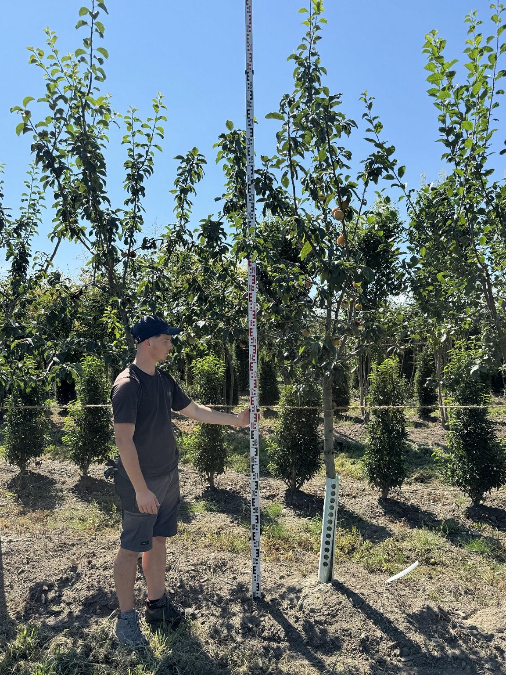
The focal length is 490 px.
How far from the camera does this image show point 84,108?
11.6 feet

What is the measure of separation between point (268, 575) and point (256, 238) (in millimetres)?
2380

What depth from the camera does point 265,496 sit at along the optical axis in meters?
6.27

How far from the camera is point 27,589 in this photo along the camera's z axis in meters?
3.34

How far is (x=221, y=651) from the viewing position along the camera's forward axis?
263 centimetres

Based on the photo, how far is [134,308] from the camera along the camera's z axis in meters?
4.23

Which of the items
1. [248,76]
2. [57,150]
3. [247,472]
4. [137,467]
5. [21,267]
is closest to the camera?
[137,467]

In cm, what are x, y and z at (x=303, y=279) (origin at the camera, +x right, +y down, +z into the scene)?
(35, -40, 338)

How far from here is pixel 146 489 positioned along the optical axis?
2498mm

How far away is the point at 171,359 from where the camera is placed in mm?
4158

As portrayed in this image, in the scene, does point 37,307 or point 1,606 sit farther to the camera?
point 37,307

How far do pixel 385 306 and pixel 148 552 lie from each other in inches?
93.0

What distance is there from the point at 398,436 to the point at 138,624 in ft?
13.4

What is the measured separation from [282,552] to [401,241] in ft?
8.80

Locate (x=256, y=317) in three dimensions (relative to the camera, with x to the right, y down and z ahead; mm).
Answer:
(24, -134, 3268)

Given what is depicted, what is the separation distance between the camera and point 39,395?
6857mm

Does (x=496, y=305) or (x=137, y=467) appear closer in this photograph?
(x=137, y=467)

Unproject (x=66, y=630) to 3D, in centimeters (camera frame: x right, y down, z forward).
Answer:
(-105, 166, 278)

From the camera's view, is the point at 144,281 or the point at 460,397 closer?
the point at 144,281

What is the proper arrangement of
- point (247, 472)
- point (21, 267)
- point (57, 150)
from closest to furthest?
point (57, 150) → point (21, 267) → point (247, 472)

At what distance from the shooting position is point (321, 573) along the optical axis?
3.35 m

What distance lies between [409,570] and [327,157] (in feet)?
9.92

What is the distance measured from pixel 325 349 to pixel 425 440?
659cm
